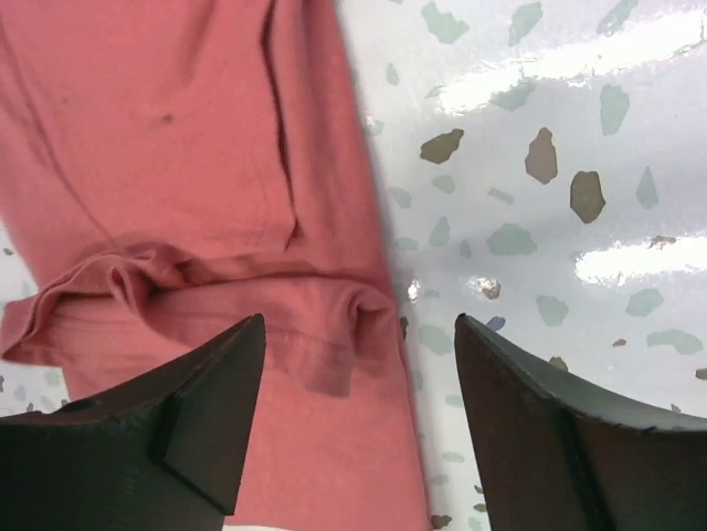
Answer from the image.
Which way is the salmon-red t-shirt at pixel [188, 194] from the fingertips, left or right, and how far? Tell me briefly. Answer: Looks like 8.9 cm to the left.
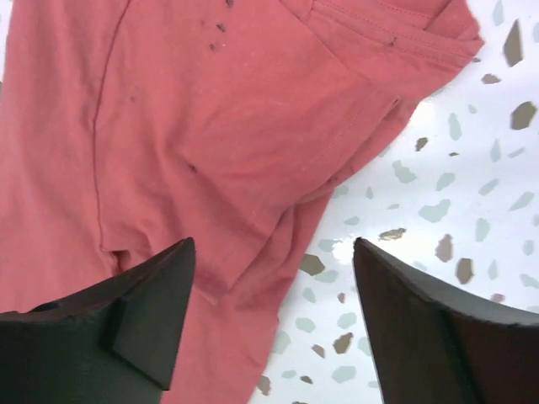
Which way is the salmon-red t-shirt at pixel [165, 121] from the fingertips, left or right, and how far? Tell me briefly. Answer: Looks like 7.5 cm to the left.
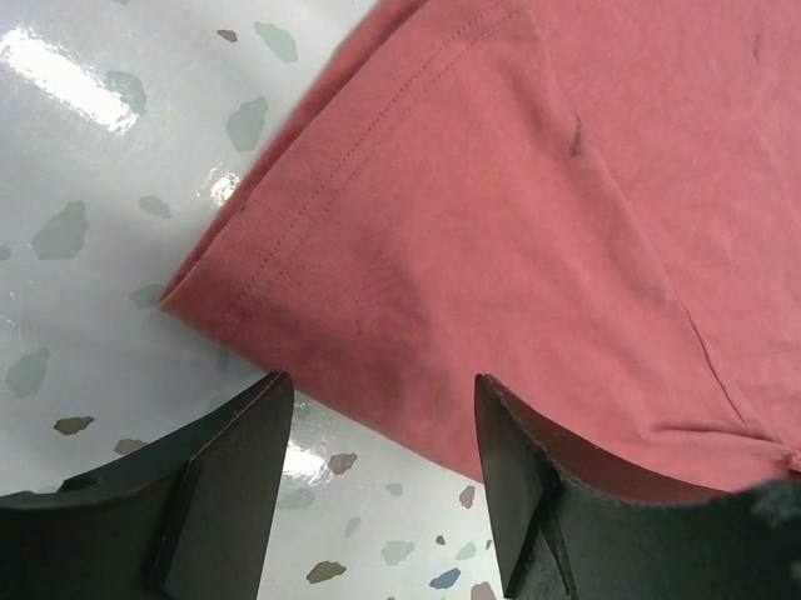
Which way is the cloth at pixel [541, 194] from the fingertips, left or right, and how far? Tell me briefly. Answer: Looks like 6.3 cm to the right.
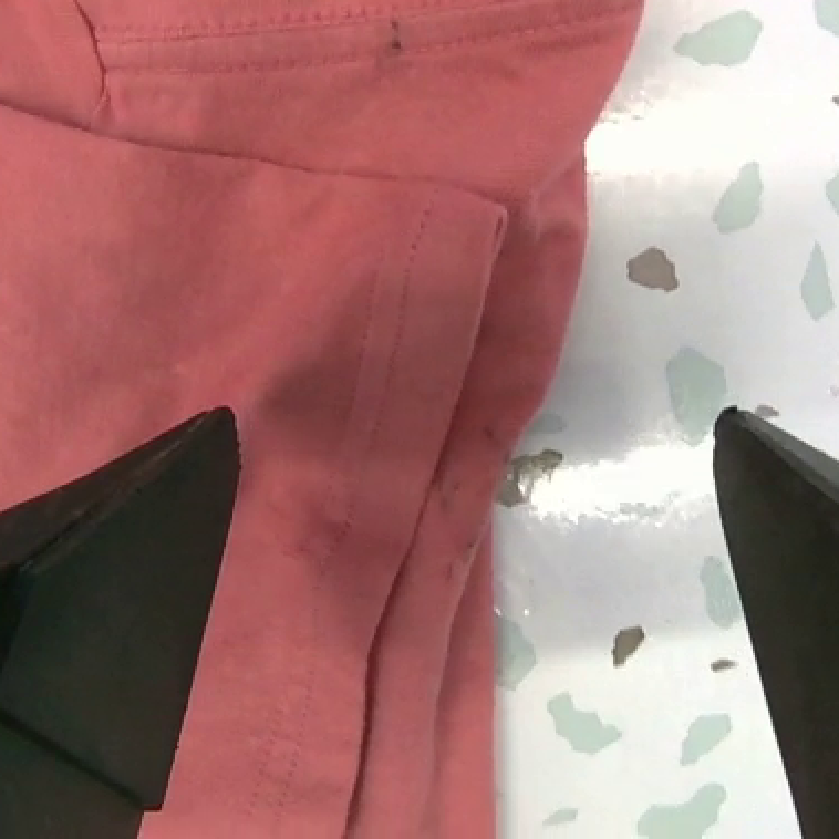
Which way is the salmon-red t-shirt at pixel [136, 151] from the fingertips, left or right, and how far? Tell me briefly. Answer: Looks like 6.5 cm to the left.
